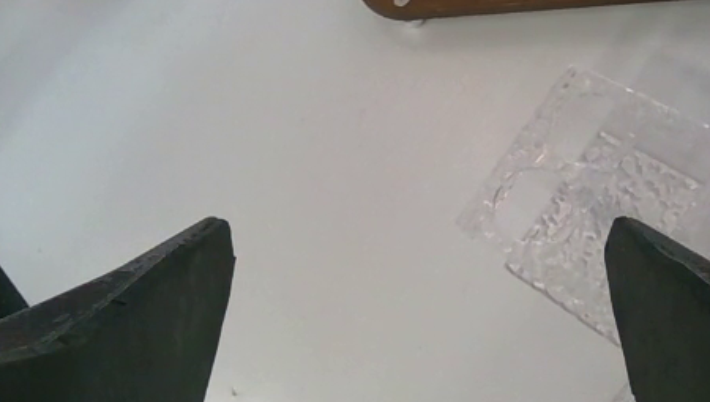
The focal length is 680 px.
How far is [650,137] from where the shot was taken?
377mm

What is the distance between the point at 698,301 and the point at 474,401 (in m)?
0.292

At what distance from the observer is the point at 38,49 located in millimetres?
631

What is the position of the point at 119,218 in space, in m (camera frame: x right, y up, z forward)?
(-0.172, -0.012, 0.524)

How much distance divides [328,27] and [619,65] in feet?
0.701

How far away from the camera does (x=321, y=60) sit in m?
0.495

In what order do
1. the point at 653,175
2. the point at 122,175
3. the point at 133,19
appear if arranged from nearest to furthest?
the point at 653,175
the point at 122,175
the point at 133,19

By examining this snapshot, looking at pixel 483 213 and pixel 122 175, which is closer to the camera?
pixel 483 213

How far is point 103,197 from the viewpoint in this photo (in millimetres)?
538

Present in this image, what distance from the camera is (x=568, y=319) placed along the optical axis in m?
0.365

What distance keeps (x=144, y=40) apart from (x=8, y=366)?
54.3 cm

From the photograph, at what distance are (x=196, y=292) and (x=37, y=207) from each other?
48.8 centimetres

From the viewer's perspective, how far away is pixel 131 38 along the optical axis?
0.585 metres

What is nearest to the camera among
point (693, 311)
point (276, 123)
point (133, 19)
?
point (693, 311)

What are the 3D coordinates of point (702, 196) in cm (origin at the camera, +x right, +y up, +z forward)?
(19.0, 0.2, 35.5)

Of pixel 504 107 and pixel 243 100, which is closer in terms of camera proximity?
pixel 504 107

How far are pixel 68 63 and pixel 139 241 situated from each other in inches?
7.93

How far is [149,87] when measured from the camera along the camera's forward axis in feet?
1.829

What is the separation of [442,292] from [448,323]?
0.062 feet

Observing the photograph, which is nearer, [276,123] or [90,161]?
[276,123]

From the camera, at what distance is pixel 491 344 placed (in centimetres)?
37.9

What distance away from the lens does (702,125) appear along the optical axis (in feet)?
1.204

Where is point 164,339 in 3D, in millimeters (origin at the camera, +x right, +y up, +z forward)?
(-30, -22, 114)
